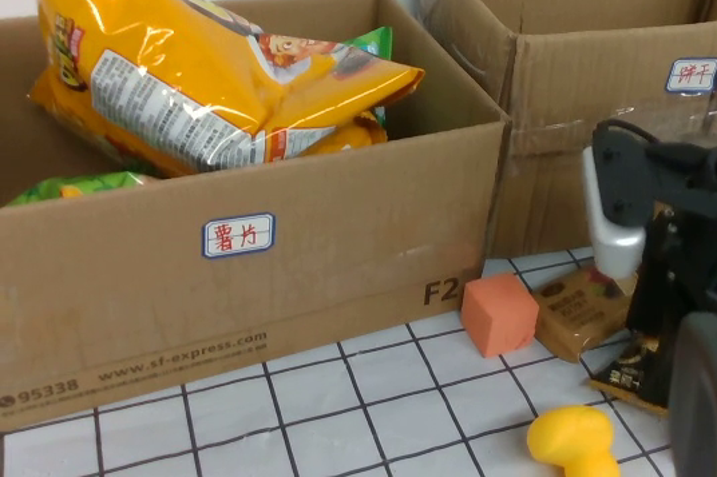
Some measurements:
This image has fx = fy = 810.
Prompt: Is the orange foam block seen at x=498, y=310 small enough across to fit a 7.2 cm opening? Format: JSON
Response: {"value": true}

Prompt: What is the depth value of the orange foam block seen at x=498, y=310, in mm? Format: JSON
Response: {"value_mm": 513}

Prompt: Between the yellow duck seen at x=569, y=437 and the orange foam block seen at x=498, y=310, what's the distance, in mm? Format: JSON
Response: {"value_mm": 100}

